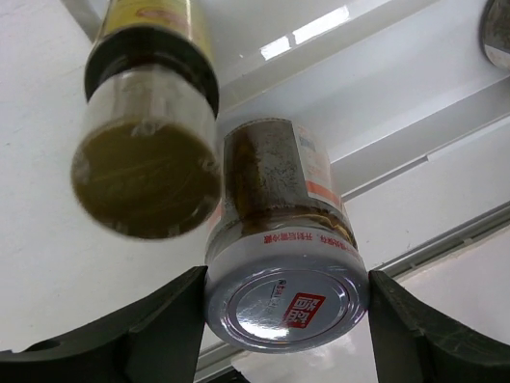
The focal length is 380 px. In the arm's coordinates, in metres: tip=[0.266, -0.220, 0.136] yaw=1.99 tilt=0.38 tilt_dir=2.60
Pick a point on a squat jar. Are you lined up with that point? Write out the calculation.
Squat jar: pixel (278, 188)
Going straight down, the gripper lands at: (287, 277)
Gap right in the image ≈ 0.001 m
Gap up in the image ≈ 0.032 m
Image right, in the arm's axes = (cos(yaw), sin(yaw)) = (cos(1.99), sin(1.99)) = (-0.407, 0.913)
Image up, in the arm's axes = (-sin(yaw), cos(yaw)) = (-0.913, -0.407)
Move = gap right × image right + gap up × image up = 0.001 × (-0.407, 0.913) + 0.032 × (-0.913, -0.407) = (-0.030, -0.012) m
Target = tip + move = (0.266, -0.220) + (-0.030, -0.012) = (0.236, -0.232) m
Length of the move = √((-0.030)² + (-0.012)²) = 0.032 m
Lined up (within 0.02 m)? 0.032 ≥ 0.02, so no
